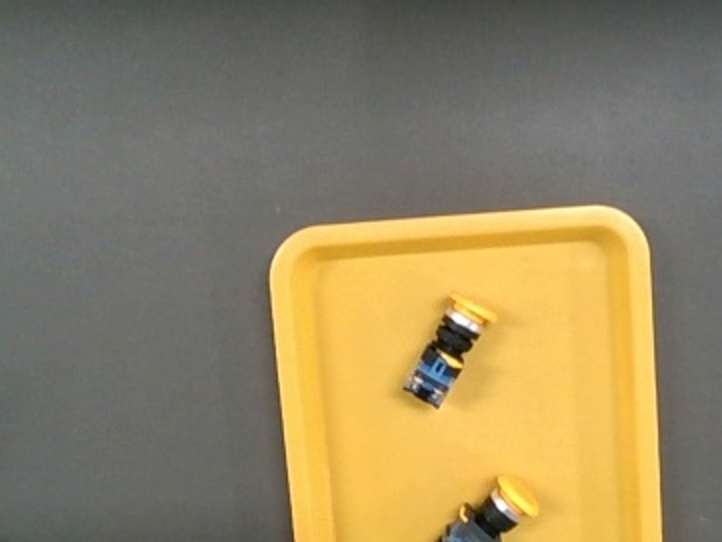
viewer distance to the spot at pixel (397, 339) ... 57.1 cm.
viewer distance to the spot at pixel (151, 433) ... 59.3 cm.
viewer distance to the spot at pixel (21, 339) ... 60.4 cm.
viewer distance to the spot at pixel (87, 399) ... 59.9 cm.
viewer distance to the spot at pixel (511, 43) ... 56.5 cm.
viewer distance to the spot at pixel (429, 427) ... 56.9 cm.
